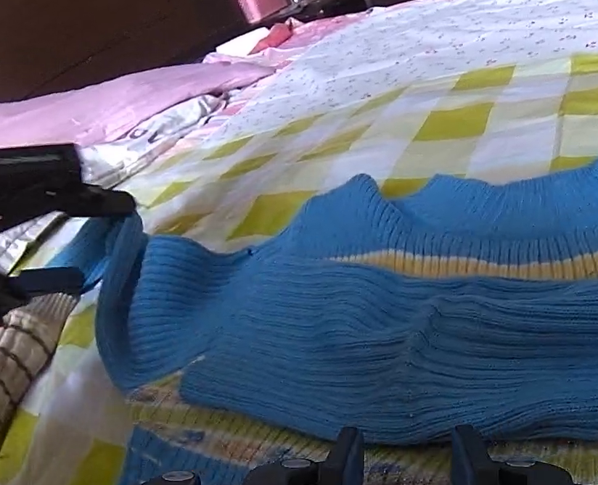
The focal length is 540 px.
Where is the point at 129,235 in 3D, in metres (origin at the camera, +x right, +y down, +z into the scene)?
(-0.101, -0.006, 0.313)

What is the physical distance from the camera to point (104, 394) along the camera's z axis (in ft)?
1.00

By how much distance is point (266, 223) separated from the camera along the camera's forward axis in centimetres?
38.6

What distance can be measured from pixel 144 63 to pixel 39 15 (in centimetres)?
29.9

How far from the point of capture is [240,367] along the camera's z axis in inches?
9.21

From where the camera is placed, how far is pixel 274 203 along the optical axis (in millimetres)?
406

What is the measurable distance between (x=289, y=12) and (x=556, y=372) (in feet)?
4.87

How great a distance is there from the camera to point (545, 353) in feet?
0.53

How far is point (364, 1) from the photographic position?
1417 mm

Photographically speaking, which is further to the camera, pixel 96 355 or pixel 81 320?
pixel 81 320

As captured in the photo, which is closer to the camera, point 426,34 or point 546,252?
point 546,252

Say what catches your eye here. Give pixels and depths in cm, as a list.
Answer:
- blue knit sweater [550, 317]: 16.6 cm
- yellow-checked bedsheet [477, 114]: 40.1 cm

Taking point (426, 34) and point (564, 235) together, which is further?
point (426, 34)

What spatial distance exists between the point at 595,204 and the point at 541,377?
11.7 centimetres

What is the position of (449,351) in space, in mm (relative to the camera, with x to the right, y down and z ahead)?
(52, 38, 181)

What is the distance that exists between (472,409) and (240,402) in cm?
10.0

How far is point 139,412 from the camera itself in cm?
25.5

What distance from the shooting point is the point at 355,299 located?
0.23m
